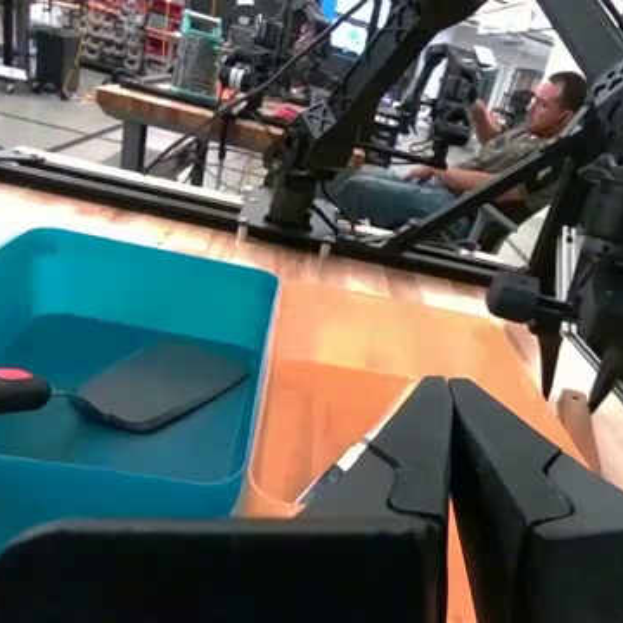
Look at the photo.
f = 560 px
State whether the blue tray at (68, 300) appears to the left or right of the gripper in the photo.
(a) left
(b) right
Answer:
(a)
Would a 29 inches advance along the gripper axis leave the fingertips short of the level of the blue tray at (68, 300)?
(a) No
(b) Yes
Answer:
(a)
